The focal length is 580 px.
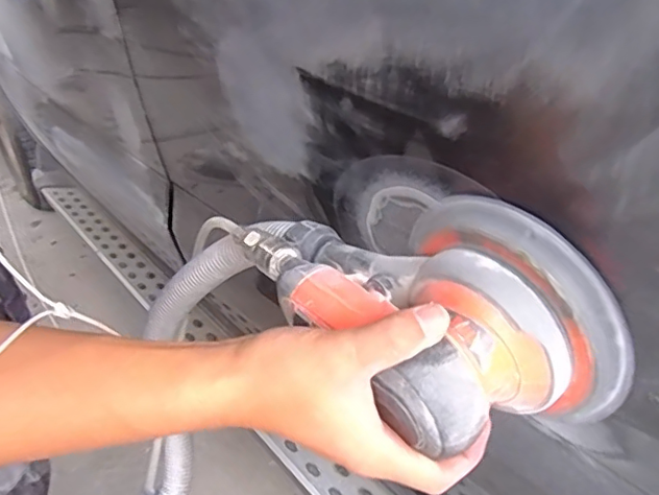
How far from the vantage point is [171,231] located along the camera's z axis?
30.64 inches

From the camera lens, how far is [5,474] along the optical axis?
71.4 cm

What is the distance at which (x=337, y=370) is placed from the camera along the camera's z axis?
28.2 cm

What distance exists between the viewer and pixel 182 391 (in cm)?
29.5

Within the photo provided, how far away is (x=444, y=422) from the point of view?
0.276 meters

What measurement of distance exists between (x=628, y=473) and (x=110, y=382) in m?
0.290

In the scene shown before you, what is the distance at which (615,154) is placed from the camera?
0.808 feet

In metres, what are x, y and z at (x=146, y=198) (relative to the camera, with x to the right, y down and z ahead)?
(-0.249, -0.066, 0.809)

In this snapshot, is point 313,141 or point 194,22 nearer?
point 313,141

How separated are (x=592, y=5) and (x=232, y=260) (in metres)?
0.327

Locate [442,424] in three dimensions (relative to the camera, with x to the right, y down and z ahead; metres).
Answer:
(0.054, 0.084, 0.276)

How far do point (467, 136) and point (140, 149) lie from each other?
1.888 ft

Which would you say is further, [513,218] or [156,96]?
[156,96]

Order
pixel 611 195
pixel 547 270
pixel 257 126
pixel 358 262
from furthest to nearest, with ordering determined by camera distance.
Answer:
pixel 257 126 → pixel 358 262 → pixel 547 270 → pixel 611 195

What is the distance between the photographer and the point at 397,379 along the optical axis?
11.17 inches

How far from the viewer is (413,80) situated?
0.324 m

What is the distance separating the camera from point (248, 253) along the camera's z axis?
16.12 inches

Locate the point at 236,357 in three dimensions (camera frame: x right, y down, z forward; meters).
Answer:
(-0.047, 0.056, 0.300)

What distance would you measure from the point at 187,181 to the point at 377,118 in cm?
38.8

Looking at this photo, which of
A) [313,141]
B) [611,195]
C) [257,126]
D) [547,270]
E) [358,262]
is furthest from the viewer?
[257,126]

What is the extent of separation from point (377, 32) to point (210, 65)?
8.81 inches

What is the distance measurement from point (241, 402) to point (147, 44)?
0.447m

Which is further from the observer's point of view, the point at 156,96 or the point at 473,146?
the point at 156,96
